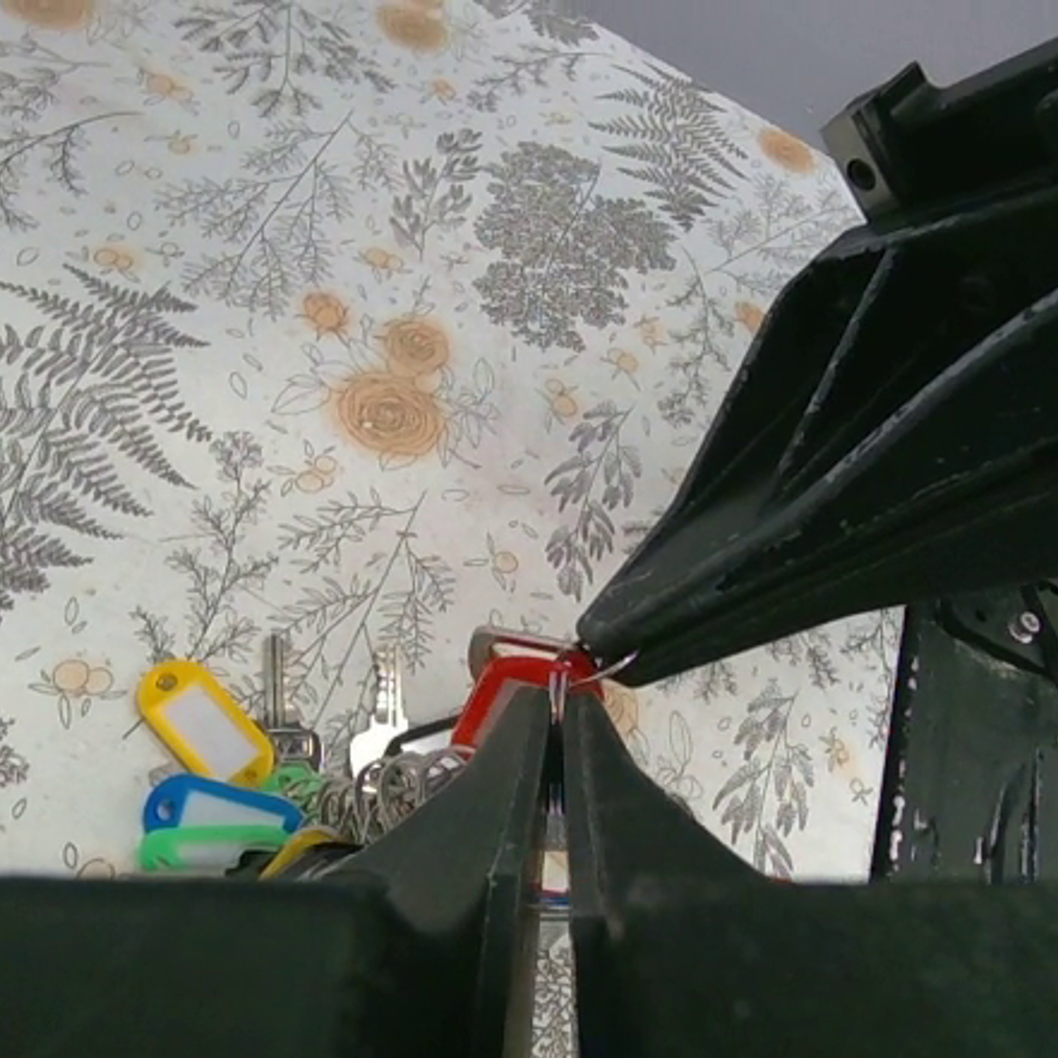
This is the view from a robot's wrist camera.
Operator: Would it be false to say the key at pixel (368, 744) is to the right of the yellow tag at pixel (181, 701) from the camera's view?
Robot: no
Operator: To crop the key at pixel (368, 744) out of this picture while leaving the yellow tag at pixel (181, 701) in, which edge, left or right, should the crop come from?
Robot: right
